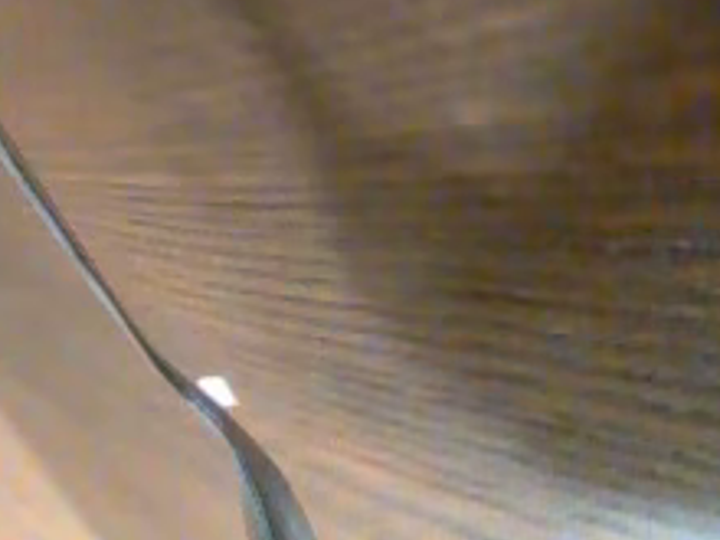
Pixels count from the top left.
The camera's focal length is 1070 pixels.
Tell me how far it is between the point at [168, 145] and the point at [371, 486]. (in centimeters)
about 4.7 centimeters
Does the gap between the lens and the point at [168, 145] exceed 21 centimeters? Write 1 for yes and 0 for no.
0
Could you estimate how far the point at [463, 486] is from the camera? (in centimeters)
about 10.4 centimeters
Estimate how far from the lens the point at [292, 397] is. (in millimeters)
about 129 millimeters
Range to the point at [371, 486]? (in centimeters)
about 12.6 centimeters
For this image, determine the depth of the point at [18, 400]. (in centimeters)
about 41.4 centimeters
